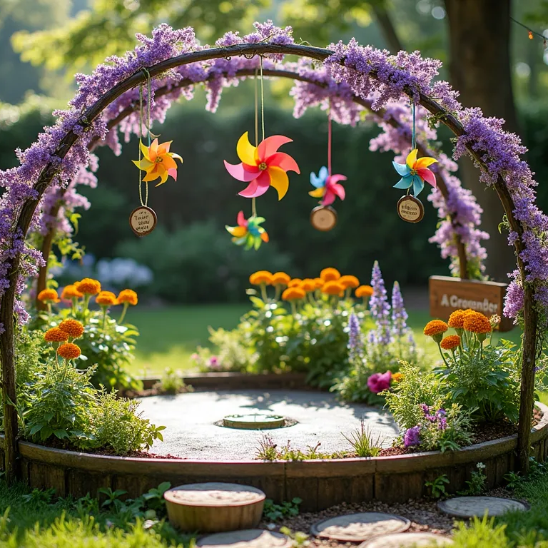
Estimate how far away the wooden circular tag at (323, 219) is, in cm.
543.8
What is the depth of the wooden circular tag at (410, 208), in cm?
424.6
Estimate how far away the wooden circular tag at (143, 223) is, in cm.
413.3
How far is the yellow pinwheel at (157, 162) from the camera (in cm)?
431.2
